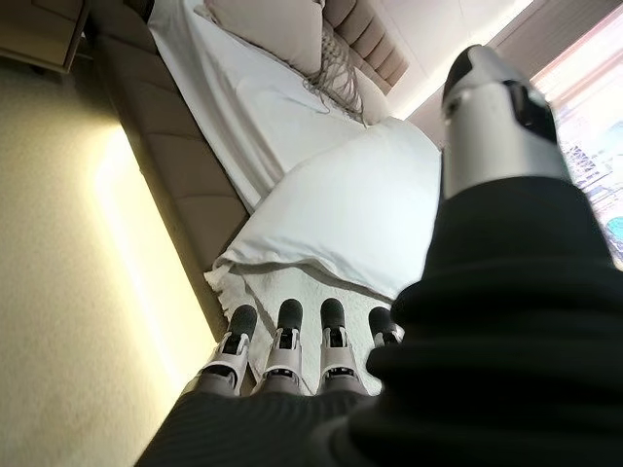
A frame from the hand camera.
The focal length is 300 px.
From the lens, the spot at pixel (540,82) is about 2.67 metres away.
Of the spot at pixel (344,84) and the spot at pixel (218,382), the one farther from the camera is the spot at pixel (344,84).
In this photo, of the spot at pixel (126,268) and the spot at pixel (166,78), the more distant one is the spot at pixel (166,78).
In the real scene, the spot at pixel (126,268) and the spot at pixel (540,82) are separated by 3.48 metres, point to point.
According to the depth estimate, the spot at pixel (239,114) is 0.80 metres from the camera.
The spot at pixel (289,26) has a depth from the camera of 1.21 metres.
